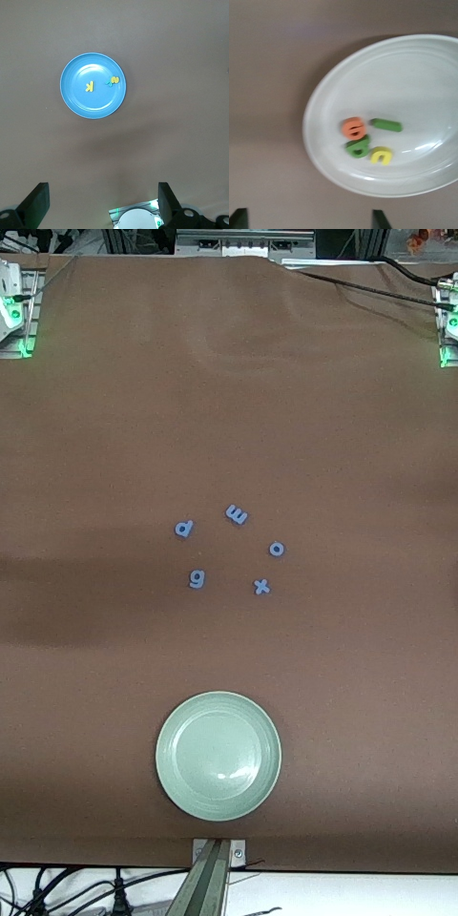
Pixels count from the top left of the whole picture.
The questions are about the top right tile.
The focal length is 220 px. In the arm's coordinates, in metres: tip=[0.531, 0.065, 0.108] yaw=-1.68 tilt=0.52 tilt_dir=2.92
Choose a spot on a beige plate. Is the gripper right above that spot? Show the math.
Beige plate: pixel (438, 85)
Spot straight below the gripper: (321, 136)
Offset right in the picture ≈ 0.113 m
Offset up in the picture ≈ 0.061 m
Picture right, in the arm's axes = (cos(yaw), sin(yaw)) = (cos(-1.68), sin(-1.68)) = (-0.109, -0.994)
Picture up, in the arm's axes = (-sin(yaw), cos(yaw)) = (0.994, -0.109)
Move = offset right × picture right + offset up × picture up = 0.113 × (-0.109, -0.994) + 0.061 × (0.994, -0.109) = (0.048, -0.119) m
Goal = tip + move = (0.531, 0.065) + (0.048, -0.119) = (0.579, -0.054) m
Length of the move = √(0.048² + (-0.119)²) = 0.128 m
Lined up (within 0.02 m)? 0.128 ≥ 0.02, so no
